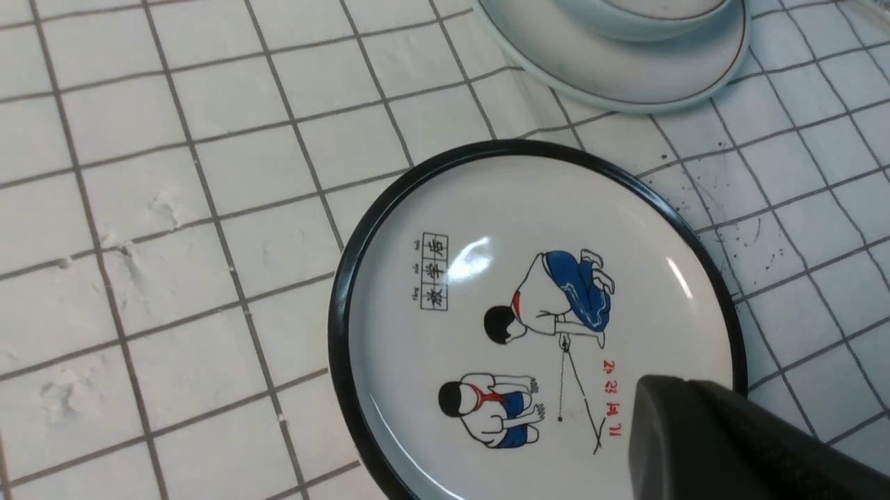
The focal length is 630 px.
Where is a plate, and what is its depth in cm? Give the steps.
Location: (530, 289)
Endpoints: (329, 320), (737, 320)
Size in pixels = 737 − 329 = 408 px
Actual size ≈ 18.7 cm
Depth = focal length × actual size ÷ size in pixels = 630 × 18.7 ÷ 408 = 28.9 cm
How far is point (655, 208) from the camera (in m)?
0.31
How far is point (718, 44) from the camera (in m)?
0.37
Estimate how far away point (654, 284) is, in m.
0.30
